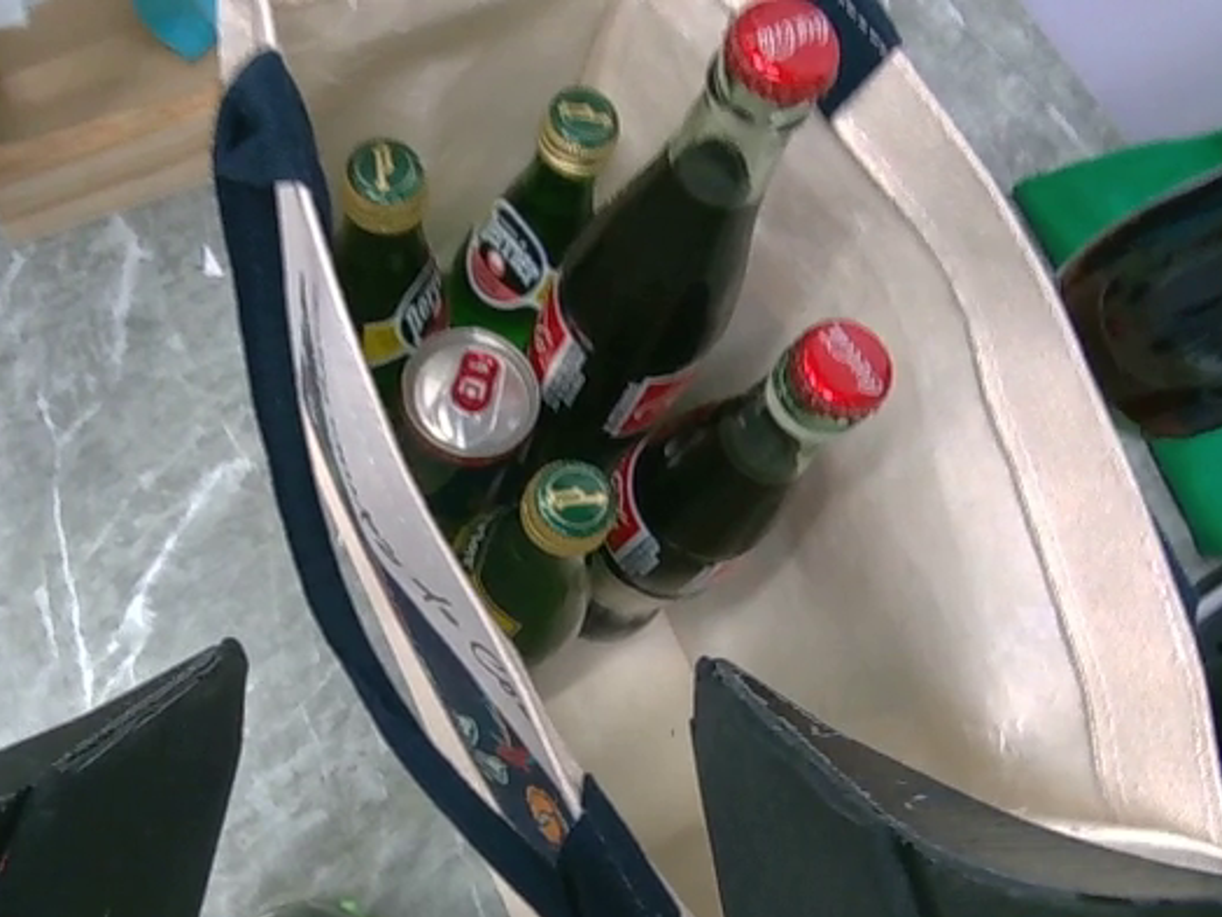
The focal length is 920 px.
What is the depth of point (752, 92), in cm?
21.4
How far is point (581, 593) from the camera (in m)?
0.341
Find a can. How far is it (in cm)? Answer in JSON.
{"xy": [472, 402], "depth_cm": 33.8}
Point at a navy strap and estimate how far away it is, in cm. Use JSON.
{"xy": [602, 897], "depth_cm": 18.6}
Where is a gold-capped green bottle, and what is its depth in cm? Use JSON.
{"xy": [383, 257], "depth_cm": 32.5}
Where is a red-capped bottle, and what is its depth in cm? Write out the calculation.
Pixel: (649, 285)
Endpoints: (617, 196), (740, 281)
Size in pixels = sqrt((740 - 617)^2 + (281 - 196)^2) = 150 px
Actual size ≈ 4.6 cm
Depth = focal length * actual size / size in pixels = 920 * 4.6 / 150 = 28.2 cm
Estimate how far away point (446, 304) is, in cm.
37.5
